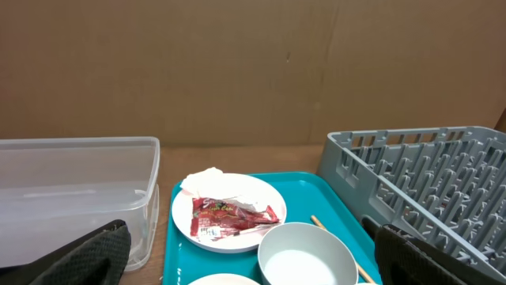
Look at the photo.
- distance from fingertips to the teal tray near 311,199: 0.420 metres
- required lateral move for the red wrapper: left
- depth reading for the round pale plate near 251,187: 0.480 metres
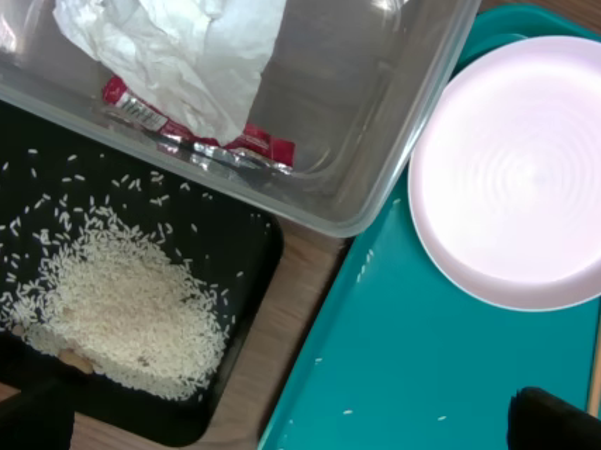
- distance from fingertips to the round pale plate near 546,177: 0.307 metres
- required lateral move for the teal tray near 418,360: right
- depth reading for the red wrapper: 0.288 metres
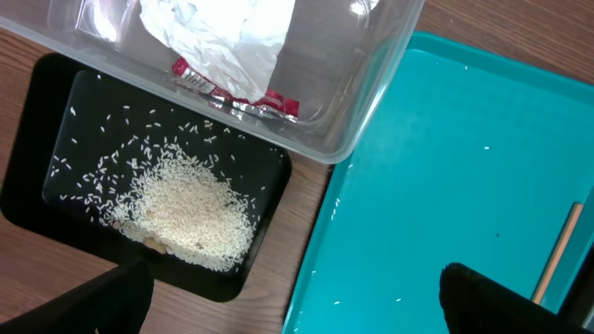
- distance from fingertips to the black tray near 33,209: 0.388 metres
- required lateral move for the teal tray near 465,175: right
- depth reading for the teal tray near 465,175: 0.338 metres
